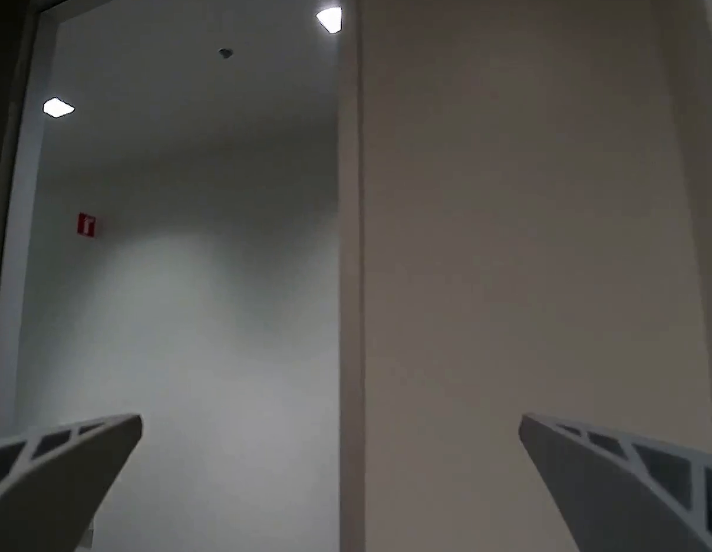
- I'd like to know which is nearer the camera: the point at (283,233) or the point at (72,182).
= point at (283,233)
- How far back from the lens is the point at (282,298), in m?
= 2.71
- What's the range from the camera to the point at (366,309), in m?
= 0.83
